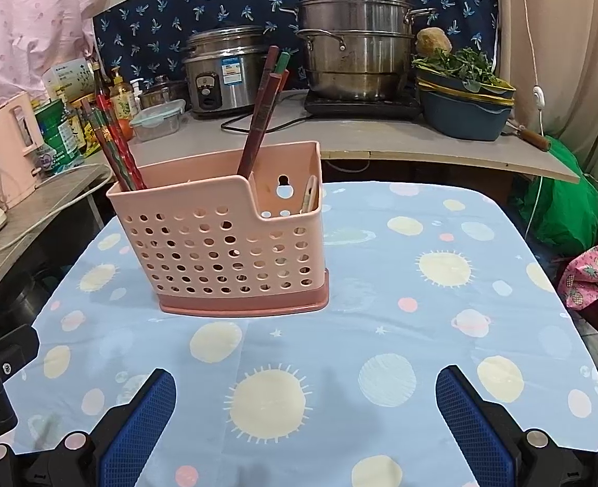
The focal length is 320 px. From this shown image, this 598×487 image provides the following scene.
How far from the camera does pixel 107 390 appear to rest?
244mm

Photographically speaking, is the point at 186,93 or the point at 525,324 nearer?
the point at 525,324

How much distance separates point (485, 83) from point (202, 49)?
688mm

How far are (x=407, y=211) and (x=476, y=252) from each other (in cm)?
11.7

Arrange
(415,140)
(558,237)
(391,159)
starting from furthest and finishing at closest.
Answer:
1. (558,237)
2. (415,140)
3. (391,159)

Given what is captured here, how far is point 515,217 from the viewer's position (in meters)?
0.740

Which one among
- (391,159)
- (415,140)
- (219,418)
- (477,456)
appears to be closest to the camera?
(477,456)

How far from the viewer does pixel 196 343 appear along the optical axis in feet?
0.934

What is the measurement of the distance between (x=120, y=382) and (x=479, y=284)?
15.01 inches

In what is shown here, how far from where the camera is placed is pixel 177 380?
0.827 feet

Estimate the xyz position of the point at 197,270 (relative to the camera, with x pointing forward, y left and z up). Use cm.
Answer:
(28.2, 9.2, -2.3)

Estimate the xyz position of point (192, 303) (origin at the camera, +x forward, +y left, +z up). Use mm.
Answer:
(311, 109, -59)

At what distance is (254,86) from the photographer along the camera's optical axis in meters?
0.810

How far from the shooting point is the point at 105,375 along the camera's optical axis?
10.17 inches

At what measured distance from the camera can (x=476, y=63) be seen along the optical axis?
1.694ft

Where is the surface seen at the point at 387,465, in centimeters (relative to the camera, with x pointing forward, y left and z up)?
(17.7, -6.1, -15.1)

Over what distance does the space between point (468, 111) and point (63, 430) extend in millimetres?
810

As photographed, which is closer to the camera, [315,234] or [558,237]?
[315,234]

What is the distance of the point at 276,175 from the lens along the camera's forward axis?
11.34 inches

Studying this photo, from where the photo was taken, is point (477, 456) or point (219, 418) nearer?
point (477, 456)

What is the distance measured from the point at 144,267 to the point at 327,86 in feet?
2.045

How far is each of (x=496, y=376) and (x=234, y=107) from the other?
32.86 inches

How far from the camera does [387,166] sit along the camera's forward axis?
1.945 ft
